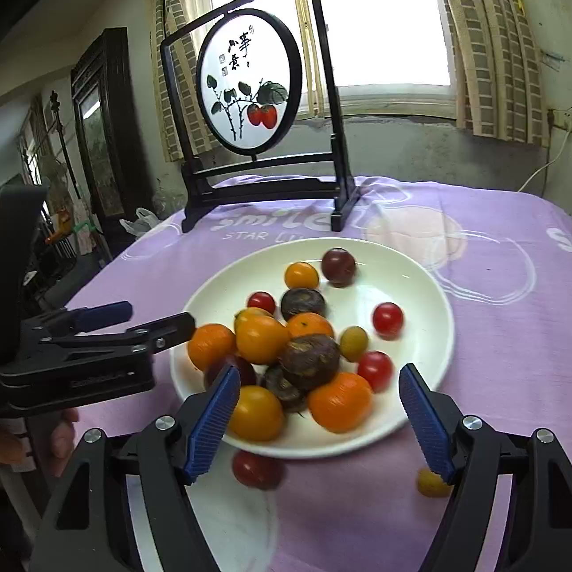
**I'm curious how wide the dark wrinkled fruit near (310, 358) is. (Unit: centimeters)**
Just about 3.9 centimeters.

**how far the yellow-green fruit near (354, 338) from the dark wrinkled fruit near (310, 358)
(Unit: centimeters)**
My estimate is 5.6 centimeters.

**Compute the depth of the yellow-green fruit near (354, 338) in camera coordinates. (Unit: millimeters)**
215 millimeters from the camera.

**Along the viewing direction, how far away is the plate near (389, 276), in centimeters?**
Roughly 28.6 centimeters from the viewpoint.

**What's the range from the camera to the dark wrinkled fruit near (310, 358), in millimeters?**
I'd estimate 171 millimeters.

